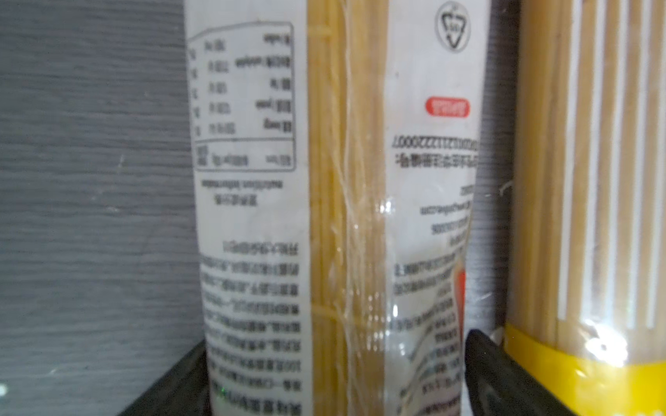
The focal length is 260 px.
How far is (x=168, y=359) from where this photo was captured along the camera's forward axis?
0.329 feet

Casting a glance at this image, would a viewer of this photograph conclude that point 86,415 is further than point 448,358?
Yes

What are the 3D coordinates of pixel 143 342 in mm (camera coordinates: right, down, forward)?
(-68, 45, 99)

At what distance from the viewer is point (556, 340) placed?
3.28 inches

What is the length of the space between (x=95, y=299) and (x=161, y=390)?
0.048 metres

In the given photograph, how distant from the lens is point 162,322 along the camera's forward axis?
3.84 inches

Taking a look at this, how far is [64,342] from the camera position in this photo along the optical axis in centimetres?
9.7

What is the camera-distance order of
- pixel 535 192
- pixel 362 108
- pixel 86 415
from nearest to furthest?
pixel 362 108 → pixel 535 192 → pixel 86 415

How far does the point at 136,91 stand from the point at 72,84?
0.060ft

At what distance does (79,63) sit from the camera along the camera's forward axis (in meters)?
0.081

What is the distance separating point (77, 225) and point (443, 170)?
0.115 meters

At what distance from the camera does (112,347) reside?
0.098m

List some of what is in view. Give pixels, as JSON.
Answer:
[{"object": "red-ended bag", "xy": [344, 216]}]

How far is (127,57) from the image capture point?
8.1 centimetres

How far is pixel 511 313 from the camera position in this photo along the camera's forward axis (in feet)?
0.315

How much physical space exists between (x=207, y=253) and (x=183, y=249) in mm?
34

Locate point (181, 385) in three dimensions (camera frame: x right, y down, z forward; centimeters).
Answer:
(-4.1, 4.4, 7.4)

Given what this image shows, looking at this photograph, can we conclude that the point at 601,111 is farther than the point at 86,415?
No
